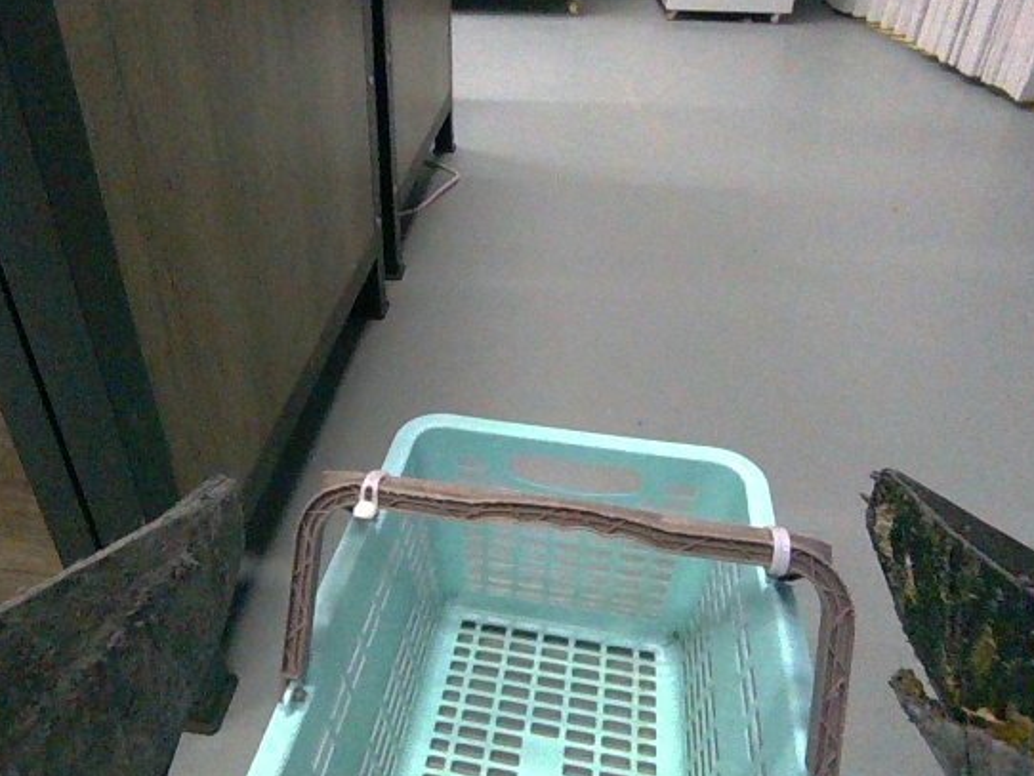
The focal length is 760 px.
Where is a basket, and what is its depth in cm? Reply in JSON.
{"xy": [559, 612], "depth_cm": 66.9}
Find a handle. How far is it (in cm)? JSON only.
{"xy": [760, 546], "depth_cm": 36.0}
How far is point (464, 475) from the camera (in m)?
0.62
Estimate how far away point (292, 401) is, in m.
0.75
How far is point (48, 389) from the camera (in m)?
0.43
